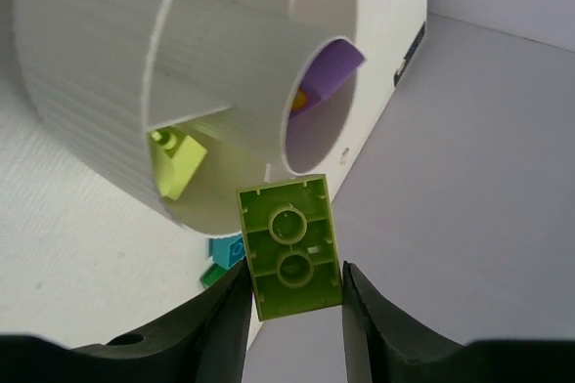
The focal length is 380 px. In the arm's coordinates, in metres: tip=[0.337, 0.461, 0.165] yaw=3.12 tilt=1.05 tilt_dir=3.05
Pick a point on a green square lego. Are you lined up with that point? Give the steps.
Green square lego: at (287, 229)
Going straight down, the gripper lands at: (56, 138)
Error right in the image ≈ 0.002 m
Error up in the image ≈ 0.021 m, after correcting for the viewing angle (in raw pixels, the point is below the landing spot)
Image right, in the arm's axes = (cos(yaw), sin(yaw)) = (cos(3.12), sin(3.12)) = (-1.000, 0.022)
Image up, in the arm's axes = (-sin(yaw), cos(yaw)) = (-0.022, -1.000)
Move = error right × image right + error up × image up = 0.002 × (-1.000, 0.022) + 0.021 × (-0.022, -1.000) = (-0.002, -0.021) m
Goal = tip + move = (0.337, 0.461) + (-0.002, -0.021) = (0.335, 0.440) m
Length of the move = √((-0.002)² + (-0.021)²) = 0.021 m
Lined up (within 0.02 m)? 0.021 ≥ 0.02, so no
